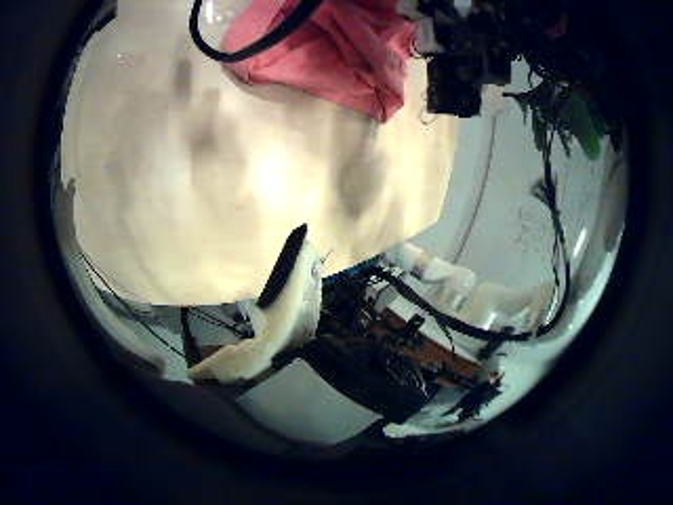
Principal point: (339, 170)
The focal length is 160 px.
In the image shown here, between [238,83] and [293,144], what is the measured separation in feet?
0.34

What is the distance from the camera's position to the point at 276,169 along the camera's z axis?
205 millimetres

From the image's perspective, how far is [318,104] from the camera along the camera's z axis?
0.22 metres

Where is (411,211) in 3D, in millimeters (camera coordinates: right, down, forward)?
(234, 133, 481)

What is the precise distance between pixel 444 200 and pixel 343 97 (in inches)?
48.20

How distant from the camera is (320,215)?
0.27 metres

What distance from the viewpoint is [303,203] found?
242 mm

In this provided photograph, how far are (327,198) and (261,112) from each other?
167 mm

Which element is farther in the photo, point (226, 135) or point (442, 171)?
point (442, 171)

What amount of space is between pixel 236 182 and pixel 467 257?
1495mm

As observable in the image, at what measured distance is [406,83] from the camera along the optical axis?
1.095 feet

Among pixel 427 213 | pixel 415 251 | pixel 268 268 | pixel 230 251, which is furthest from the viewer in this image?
pixel 427 213

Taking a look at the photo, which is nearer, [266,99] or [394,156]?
[266,99]

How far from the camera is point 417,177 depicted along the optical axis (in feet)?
1.49

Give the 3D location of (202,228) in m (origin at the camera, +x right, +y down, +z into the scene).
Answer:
(-0.174, 0.074, 0.156)

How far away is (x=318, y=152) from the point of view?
0.781 ft

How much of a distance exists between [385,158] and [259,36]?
12.19 inches

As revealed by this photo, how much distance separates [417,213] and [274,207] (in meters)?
0.49

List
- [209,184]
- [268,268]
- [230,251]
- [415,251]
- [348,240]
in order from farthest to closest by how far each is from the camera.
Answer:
[415,251]
[348,240]
[268,268]
[230,251]
[209,184]

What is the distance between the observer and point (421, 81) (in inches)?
14.69

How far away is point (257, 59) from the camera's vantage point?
0.449 ft

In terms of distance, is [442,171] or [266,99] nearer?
[266,99]

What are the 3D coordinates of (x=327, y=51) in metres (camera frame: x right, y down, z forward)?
(-0.015, -0.147, 0.168)
